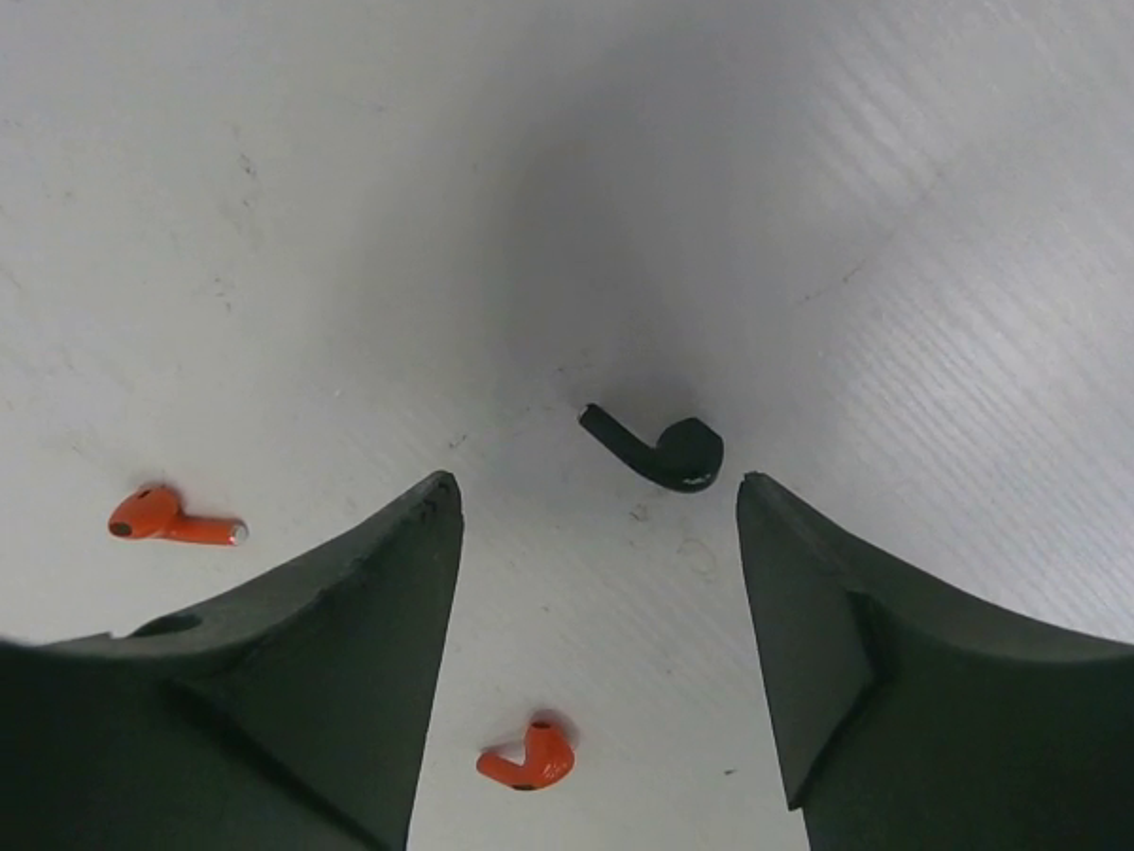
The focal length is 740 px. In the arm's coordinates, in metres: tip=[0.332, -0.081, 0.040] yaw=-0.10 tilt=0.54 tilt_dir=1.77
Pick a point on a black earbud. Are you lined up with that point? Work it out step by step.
Black earbud: at (683, 462)
Going straight down, the gripper lands at: (615, 453)
Offset right in the picture ≈ 0.016 m
Offset up in the picture ≈ 0.000 m
Picture right, in the arm's axes = (cos(yaw), sin(yaw)) = (cos(-0.10), sin(-0.10)) = (0.995, -0.100)
Picture up, in the arm's axes = (-sin(yaw), cos(yaw)) = (0.100, 0.995)
Move = offset right × picture right + offset up × picture up = 0.016 × (0.995, -0.100) + 0.000 × (0.100, 0.995) = (0.016, -0.002) m
Goal = tip + move = (0.332, -0.081) + (0.016, -0.002) = (0.348, -0.083) m
Length of the move = √(0.016² + (-0.002)²) = 0.016 m
Lined up (within 0.02 m)? 0.016 < 0.02, so yes
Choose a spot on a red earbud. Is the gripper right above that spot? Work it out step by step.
Red earbud: at (549, 747)
Going straight down, the gripper lands at: (615, 453)
Offset right in the picture ≈ -0.018 m
Offset up in the picture ≈ -0.092 m
Picture right, in the arm's axes = (cos(yaw), sin(yaw)) = (cos(-0.10), sin(-0.10)) = (0.995, -0.100)
Picture up, in the arm's axes = (-sin(yaw), cos(yaw)) = (0.100, 0.995)
Move = offset right × picture right + offset up × picture up = -0.018 × (0.995, -0.100) + (-0.092) × (0.100, 0.995) = (-0.027, -0.090) m
Goal = tip + move = (0.332, -0.081) + (-0.027, -0.090) = (0.305, -0.171) m
Length of the move = √((-0.027)² + (-0.090)²) = 0.094 m
Lined up (within 0.02 m)? 0.094 ≥ 0.02, so no
